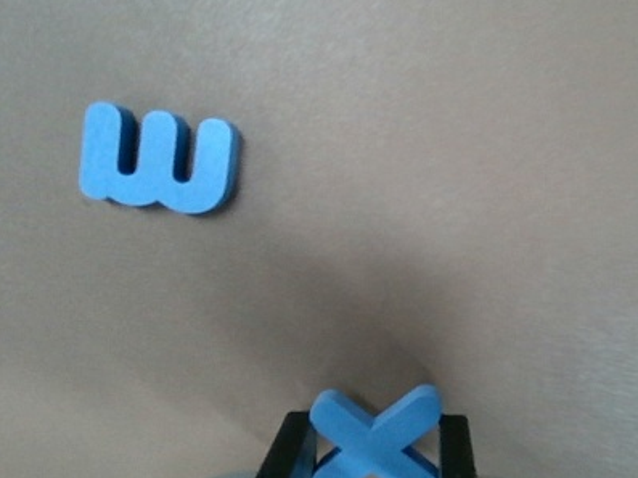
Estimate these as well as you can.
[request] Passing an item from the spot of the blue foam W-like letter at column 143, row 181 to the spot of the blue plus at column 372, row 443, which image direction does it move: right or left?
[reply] Right.
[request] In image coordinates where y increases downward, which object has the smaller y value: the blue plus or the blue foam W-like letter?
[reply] The blue foam W-like letter.
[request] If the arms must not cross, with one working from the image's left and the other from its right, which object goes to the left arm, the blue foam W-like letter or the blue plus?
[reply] The blue foam W-like letter.
